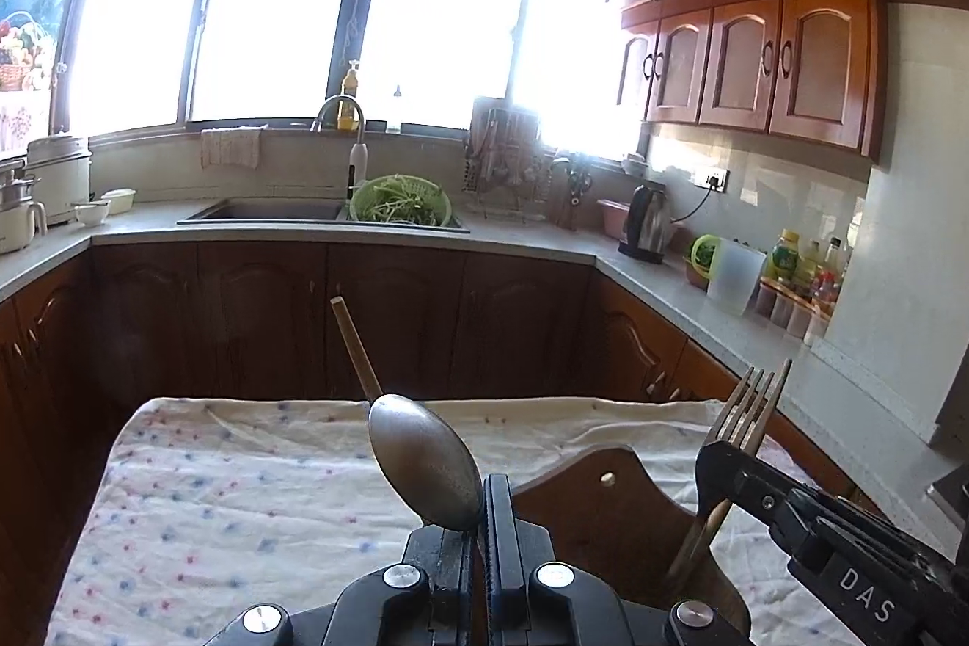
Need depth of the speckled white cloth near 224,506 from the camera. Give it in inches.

about 13.0 inches

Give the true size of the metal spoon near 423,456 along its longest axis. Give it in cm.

about 3.6 centimetres

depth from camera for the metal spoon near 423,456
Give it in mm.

about 94 millimetres

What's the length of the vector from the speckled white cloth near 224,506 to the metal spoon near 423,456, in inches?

about 12.7 inches

